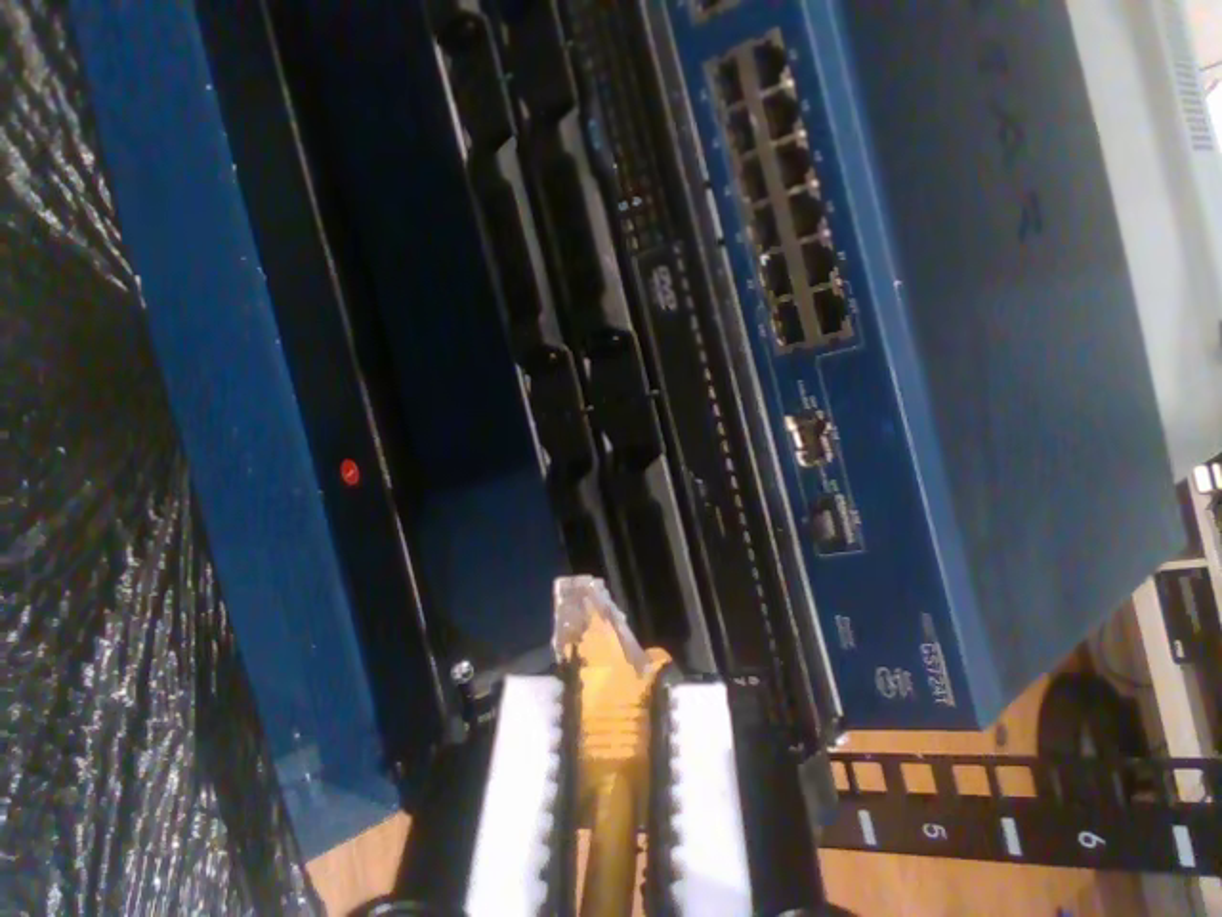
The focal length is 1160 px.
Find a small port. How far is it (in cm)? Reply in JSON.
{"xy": [808, 428], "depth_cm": 34.0}
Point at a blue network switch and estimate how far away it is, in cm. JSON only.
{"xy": [936, 314], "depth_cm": 34.4}
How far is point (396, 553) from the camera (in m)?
0.47
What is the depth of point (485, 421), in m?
0.43
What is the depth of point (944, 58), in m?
0.38
